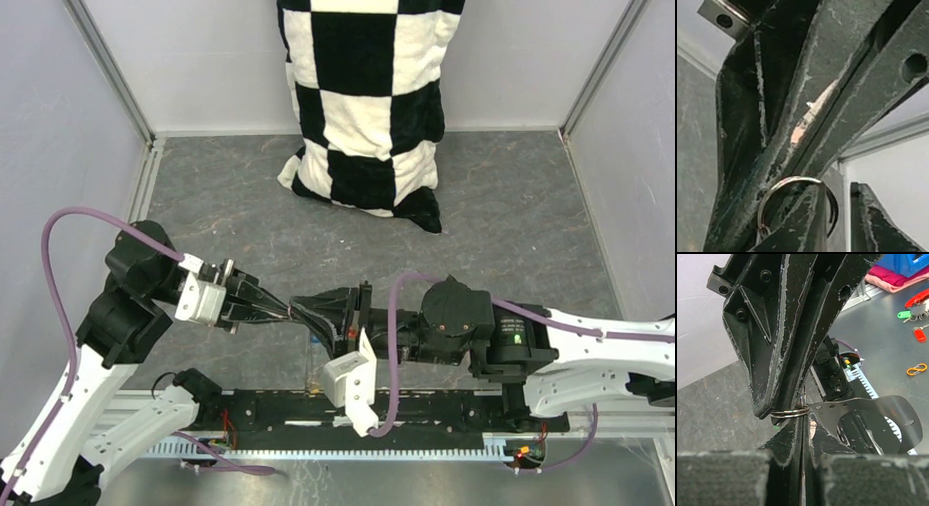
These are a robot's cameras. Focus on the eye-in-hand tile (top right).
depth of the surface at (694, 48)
About 32.1 inches

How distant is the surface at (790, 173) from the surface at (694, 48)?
About 27.5 inches

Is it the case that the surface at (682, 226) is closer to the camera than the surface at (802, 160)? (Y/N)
N

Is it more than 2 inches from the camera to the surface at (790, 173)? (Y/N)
Y

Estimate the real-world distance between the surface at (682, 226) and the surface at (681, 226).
About 0.3 inches

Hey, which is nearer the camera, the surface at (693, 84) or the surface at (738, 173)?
The surface at (738, 173)

